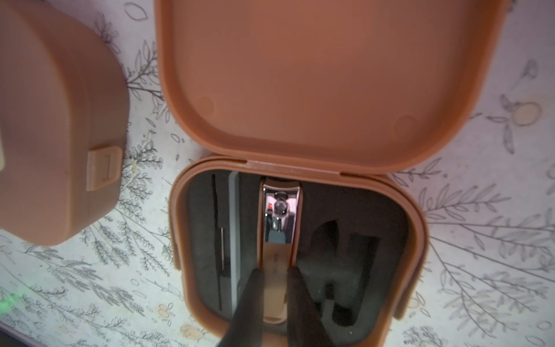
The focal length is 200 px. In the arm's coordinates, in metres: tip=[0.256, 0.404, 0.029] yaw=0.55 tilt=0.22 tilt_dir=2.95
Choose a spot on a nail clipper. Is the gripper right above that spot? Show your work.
Nail clipper: at (279, 228)
Spot straight below the gripper: (276, 279)
Gap right in the image ≈ 0.001 m
Gap up in the image ≈ 0.029 m
Image right, in the arm's axes = (cos(yaw), sin(yaw)) = (cos(0.55), sin(0.55)) = (0.853, 0.523)
Image up, in the arm's axes = (-sin(yaw), cos(yaw)) = (-0.523, 0.853)
Move = gap right × image right + gap up × image up = 0.001 × (0.853, 0.523) + 0.029 × (-0.523, 0.853) = (-0.014, 0.025) m
New position = tip + move = (0.256, 0.404) + (-0.014, 0.025) = (0.242, 0.429) m
Length of the move = √((-0.014)² + 0.025²) = 0.029 m
Lined up (within 0.02 m)? 0.029 ≥ 0.02, so no
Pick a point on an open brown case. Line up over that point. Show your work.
Open brown case: at (417, 228)
Spot straight below the gripper: (276, 279)
Gap right in the image ≈ 0.054 m
Gap up in the image ≈ 0.038 m
Image right, in the arm's axes = (cos(yaw), sin(yaw)) = (cos(0.55), sin(0.55)) = (0.853, 0.523)
Image up, in the arm's axes = (-sin(yaw), cos(yaw)) = (-0.523, 0.853)
Move = gap right × image right + gap up × image up = 0.054 × (0.853, 0.523) + 0.038 × (-0.523, 0.853) = (0.026, 0.061) m
New position = tip + move = (0.256, 0.404) + (0.026, 0.061) = (0.282, 0.465) m
Length of the move = √(0.026² + 0.061²) = 0.066 m
Lined up before moving (within 0.02 m)? 0.066 ≥ 0.02, so no
